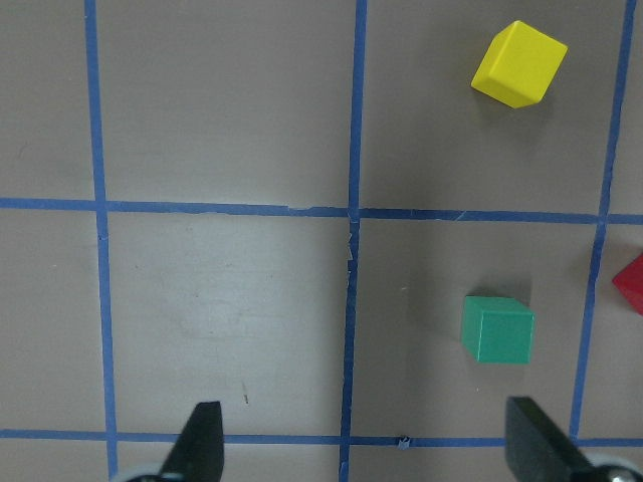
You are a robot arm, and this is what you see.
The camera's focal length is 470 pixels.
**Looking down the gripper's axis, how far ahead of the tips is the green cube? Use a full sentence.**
Counting only the direction the gripper points, the green cube is ahead of the jaw tips by 25.2 cm.

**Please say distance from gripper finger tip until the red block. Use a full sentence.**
The distance from the fingertips to the red block is 40.4 cm.

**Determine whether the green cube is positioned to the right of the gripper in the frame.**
yes

